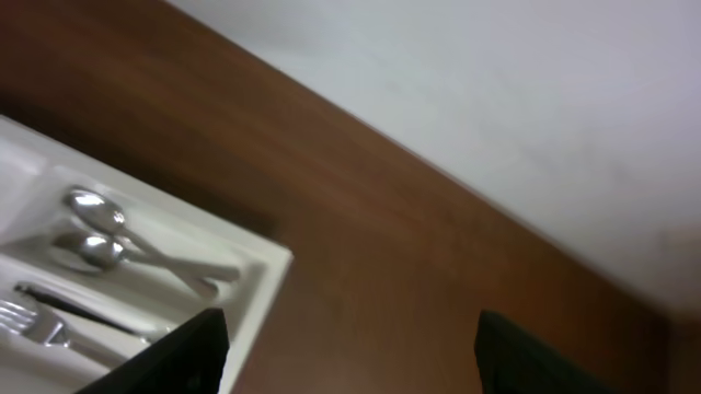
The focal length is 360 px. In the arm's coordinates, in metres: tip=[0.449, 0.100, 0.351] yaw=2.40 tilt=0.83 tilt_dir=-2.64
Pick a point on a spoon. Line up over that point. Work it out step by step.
Spoon: pixel (93, 208)
Going straight down, the gripper lands at: (251, 322)
Error right in the picture ≈ -0.175 m
Error up in the picture ≈ 0.115 m
Picture right, in the arm's axes = (cos(yaw), sin(yaw)) = (cos(2.40), sin(2.40)) = (-0.737, 0.675)
Picture up, in the arm's axes = (-sin(yaw), cos(yaw)) = (-0.675, -0.737)
Move = error right × picture right + error up × picture up = -0.175 × (-0.737, 0.675) + 0.115 × (-0.675, -0.737) = (0.051, -0.203) m
Target = tip + move = (0.449, 0.100) + (0.051, -0.203) = (0.500, -0.103) m
Distance to move = √(0.051² + (-0.203)²) = 0.209 m
Lined up to begin with (within 0.02 m)? 0.209 ≥ 0.02, so no
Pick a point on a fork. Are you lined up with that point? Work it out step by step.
Fork: pixel (30, 321)
Going straight down, the gripper lands at: (251, 322)
Error right in the picture ≈ -0.212 m
Error up in the picture ≈ -0.001 m
Picture right, in the arm's axes = (cos(yaw), sin(yaw)) = (cos(2.40), sin(2.40)) = (-0.737, 0.675)
Picture up, in the arm's axes = (-sin(yaw), cos(yaw)) = (-0.675, -0.737)
Move = error right × picture right + error up × picture up = -0.212 × (-0.737, 0.675) + (-0.001) × (-0.675, -0.737) = (0.157, -0.142) m
Target = tip + move = (0.449, 0.100) + (0.157, -0.142) = (0.606, -0.042) m
Distance to move = √(0.157² + (-0.142)²) = 0.212 m
Lined up (within 0.02 m)? 0.212 ≥ 0.02, so no
